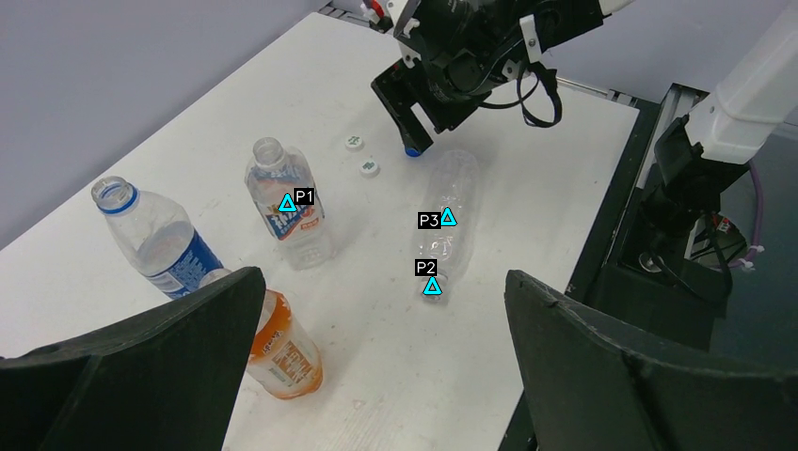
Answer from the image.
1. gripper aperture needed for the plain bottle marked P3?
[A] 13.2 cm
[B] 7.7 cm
B
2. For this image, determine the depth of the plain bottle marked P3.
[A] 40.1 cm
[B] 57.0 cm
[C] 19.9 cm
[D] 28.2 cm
B
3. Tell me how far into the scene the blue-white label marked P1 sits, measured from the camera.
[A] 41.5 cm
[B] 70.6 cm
A
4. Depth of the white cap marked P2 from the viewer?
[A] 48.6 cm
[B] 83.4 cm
A
